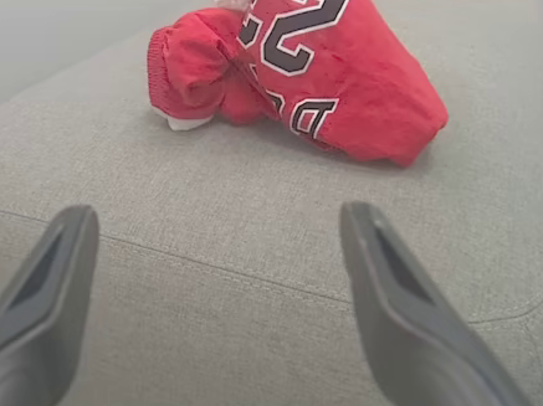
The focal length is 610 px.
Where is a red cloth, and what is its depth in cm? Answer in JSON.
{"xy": [303, 62], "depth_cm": 43.3}
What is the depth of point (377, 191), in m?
0.414
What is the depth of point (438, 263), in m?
0.365
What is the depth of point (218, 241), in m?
0.396
